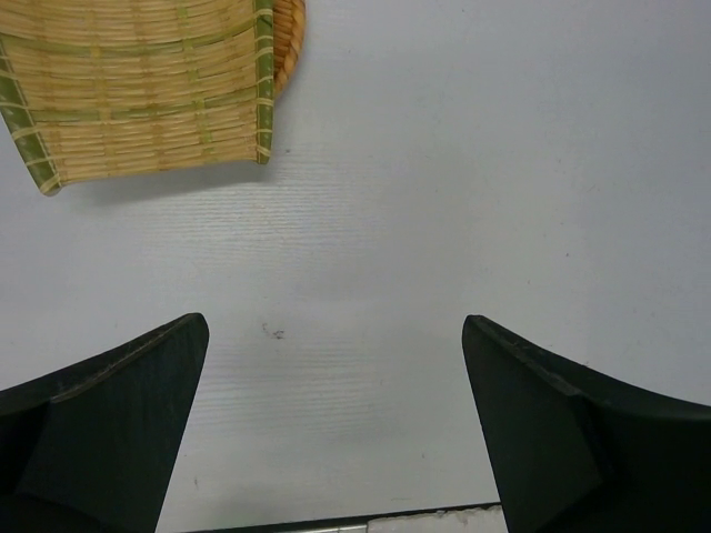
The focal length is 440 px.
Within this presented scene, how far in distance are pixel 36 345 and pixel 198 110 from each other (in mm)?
187

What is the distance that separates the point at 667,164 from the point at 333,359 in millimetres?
312

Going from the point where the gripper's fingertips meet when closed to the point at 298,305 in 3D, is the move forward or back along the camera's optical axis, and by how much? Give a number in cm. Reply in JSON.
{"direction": "forward", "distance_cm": 15.8}

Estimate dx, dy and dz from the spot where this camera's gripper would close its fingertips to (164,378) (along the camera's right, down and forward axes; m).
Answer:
(-0.045, 0.011, -0.033)

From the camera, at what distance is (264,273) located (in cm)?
30.3

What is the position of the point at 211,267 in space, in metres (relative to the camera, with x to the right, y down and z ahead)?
(-0.096, -0.004, 0.298)

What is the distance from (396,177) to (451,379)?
0.156 m

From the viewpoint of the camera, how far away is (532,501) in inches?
3.73

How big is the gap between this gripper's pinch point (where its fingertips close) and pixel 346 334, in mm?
166

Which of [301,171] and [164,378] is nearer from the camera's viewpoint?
[164,378]

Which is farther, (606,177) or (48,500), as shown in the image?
(606,177)

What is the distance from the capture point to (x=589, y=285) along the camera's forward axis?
0.342m

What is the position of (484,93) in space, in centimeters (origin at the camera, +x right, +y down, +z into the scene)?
(10.1, -13.5, 32.5)

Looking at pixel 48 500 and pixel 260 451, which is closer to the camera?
pixel 48 500

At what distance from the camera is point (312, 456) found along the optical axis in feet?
1.020

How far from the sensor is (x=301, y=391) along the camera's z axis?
30.9cm

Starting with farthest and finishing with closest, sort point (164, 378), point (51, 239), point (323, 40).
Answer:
point (323, 40), point (51, 239), point (164, 378)

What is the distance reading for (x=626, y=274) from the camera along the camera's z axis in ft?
1.136

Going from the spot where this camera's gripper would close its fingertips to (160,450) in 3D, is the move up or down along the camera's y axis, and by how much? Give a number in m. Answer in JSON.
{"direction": "down", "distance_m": 0.030}

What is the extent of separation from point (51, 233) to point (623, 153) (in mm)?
425

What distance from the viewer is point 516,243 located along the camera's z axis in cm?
33.1

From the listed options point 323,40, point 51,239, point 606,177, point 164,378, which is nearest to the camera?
point 164,378

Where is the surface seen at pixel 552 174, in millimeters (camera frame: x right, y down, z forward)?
(156, -76, 335)

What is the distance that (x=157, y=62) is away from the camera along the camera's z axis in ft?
0.852

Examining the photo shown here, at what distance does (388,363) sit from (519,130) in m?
0.203

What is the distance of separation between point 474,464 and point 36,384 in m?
0.316

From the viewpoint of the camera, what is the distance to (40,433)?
0.070 meters
